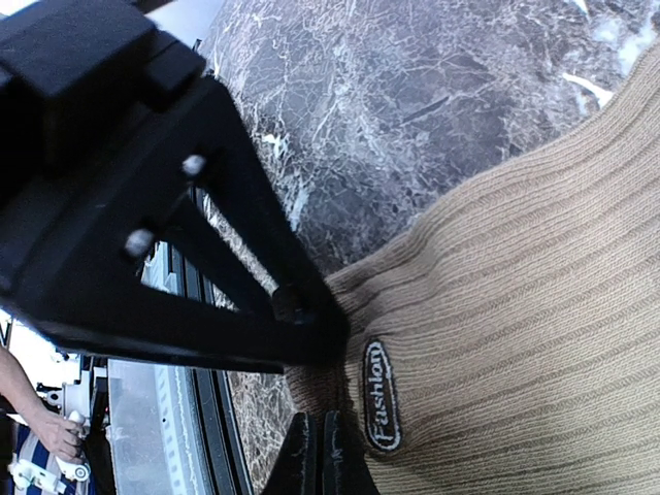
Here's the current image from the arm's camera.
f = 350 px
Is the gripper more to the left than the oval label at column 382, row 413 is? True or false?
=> true
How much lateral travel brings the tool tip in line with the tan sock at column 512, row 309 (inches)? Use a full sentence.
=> The horizontal offset in the image from the tool tip to the tan sock at column 512, row 309 is 1.5 inches right.
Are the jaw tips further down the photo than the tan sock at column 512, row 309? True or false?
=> True.
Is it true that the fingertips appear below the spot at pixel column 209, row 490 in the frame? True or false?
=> False.
